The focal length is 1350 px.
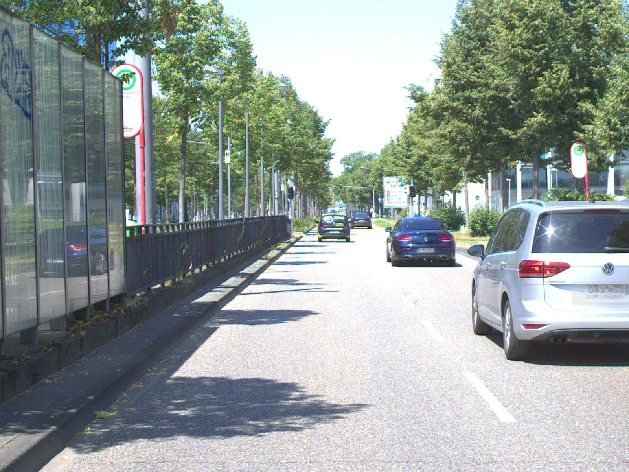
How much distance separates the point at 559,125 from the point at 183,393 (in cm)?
3699

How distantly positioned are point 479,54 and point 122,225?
4330 cm

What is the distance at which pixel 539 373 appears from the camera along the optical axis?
13.1 metres

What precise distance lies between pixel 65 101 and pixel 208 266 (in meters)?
12.8

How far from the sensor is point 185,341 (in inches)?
598

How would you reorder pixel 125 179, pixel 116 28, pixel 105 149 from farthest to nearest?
1. pixel 116 28
2. pixel 125 179
3. pixel 105 149

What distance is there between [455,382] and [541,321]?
1.02m

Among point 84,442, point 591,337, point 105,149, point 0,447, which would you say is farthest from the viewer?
point 105,149

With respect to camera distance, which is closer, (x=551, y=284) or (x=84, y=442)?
(x=84, y=442)

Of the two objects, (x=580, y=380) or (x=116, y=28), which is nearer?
(x=580, y=380)

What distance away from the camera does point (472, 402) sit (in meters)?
11.0

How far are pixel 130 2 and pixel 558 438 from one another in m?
9.50

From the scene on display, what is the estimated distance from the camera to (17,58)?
418 inches

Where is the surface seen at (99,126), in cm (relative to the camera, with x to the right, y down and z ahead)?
(-226, -114, 1418)

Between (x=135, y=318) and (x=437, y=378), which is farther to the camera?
(x=135, y=318)

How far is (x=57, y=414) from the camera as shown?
9.34m

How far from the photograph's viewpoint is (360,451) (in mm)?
8738

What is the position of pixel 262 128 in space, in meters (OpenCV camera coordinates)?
(-1.80, -3.70, 46.63)

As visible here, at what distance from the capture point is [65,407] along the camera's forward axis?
965 centimetres

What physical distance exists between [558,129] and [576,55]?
441cm

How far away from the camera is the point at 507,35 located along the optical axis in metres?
48.9

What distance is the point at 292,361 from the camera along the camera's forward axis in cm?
1420

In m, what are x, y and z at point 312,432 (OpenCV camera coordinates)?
(-0.01, 1.39, 9.59)
